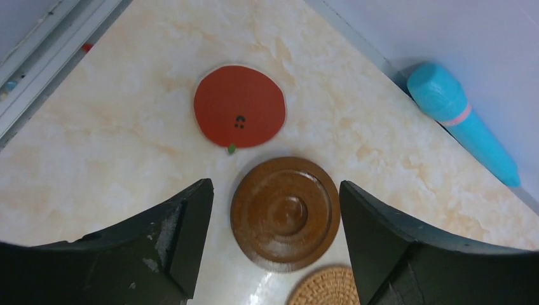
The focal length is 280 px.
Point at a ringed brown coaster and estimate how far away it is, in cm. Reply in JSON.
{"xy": [285, 213], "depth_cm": 26.4}
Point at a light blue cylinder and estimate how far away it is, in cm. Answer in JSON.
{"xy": [435, 88], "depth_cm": 28.4}
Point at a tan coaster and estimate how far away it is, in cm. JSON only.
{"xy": [326, 288], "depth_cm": 27.6}
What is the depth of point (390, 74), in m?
0.32
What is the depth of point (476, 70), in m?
0.27
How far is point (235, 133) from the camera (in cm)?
25.3
